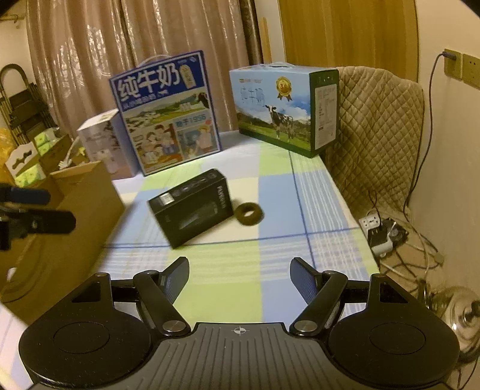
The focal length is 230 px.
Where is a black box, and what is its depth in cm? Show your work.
Position in the image: (194, 206)
Endpoints: (159, 225), (227, 189)
Span in pixels = √((227 − 159)² + (225 − 189)²) = 77 px
Actual span ≈ 12.3 cm
Distance from the camera = focal length × actual span ÷ span in pixels = 230 × 12.3 ÷ 77 = 36.7 cm
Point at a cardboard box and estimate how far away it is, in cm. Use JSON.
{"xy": [285, 104], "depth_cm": 47.2}
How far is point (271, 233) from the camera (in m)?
0.354
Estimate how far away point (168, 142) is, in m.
0.531
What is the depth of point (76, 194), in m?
0.315
